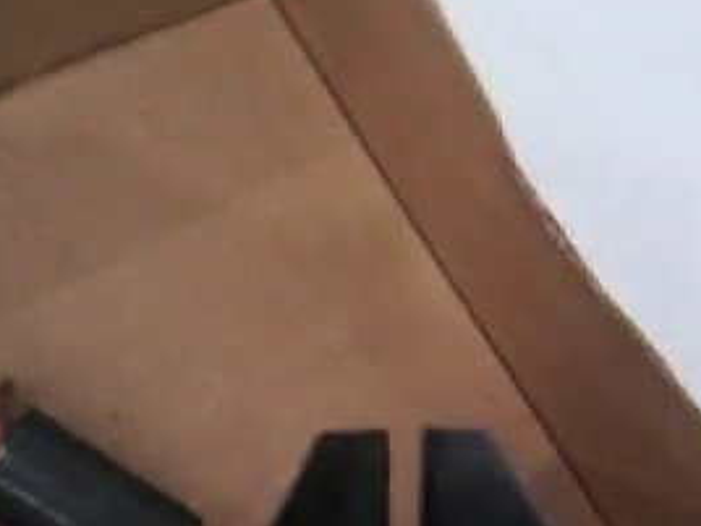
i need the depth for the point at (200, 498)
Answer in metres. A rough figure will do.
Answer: 0.23m
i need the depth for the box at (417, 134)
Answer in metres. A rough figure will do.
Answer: 0.24m
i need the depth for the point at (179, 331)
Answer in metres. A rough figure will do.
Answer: 0.24m
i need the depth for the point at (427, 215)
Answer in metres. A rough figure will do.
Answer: 0.25m
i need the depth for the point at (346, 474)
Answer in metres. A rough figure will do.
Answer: 0.11m
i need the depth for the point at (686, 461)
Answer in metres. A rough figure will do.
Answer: 0.22m
